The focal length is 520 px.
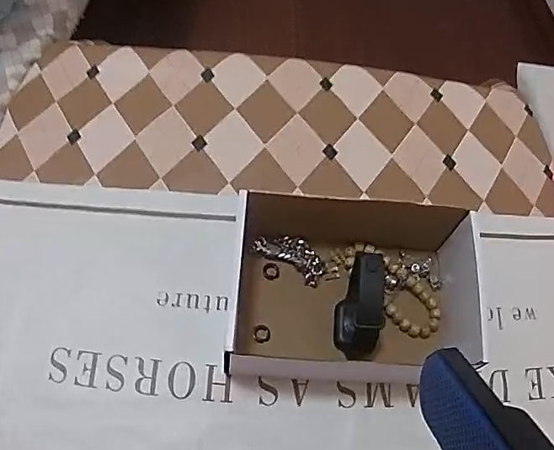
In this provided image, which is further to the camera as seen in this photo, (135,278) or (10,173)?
(10,173)

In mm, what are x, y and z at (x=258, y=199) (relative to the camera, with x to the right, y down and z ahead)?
(-14, -19, 377)

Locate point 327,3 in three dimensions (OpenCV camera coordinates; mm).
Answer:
(142, -566, 1250)

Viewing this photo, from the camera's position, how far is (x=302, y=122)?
490mm

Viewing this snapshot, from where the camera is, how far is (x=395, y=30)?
1.227 metres

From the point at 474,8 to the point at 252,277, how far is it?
1.262m

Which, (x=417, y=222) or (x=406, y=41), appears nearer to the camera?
(x=417, y=222)

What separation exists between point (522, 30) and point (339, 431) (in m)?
1.344

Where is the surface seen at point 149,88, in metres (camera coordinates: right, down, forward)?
(-0.126, -0.136, 0.492)

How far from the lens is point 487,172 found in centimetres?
48.6

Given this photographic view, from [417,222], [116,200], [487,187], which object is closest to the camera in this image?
[417,222]

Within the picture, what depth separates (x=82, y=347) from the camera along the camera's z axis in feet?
1.223

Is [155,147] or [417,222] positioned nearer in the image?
[417,222]

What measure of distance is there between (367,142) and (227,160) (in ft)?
0.443

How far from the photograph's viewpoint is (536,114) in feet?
2.835

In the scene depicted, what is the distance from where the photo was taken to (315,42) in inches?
46.35

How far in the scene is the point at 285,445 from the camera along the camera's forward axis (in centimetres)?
35.6

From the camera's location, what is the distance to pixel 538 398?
1.268 feet

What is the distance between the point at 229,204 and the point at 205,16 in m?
0.901

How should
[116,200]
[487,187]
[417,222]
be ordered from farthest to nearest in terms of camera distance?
[487,187], [116,200], [417,222]

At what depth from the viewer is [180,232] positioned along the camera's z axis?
1.397 ft

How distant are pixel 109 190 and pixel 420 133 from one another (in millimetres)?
303

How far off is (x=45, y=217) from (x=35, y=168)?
5.5 cm
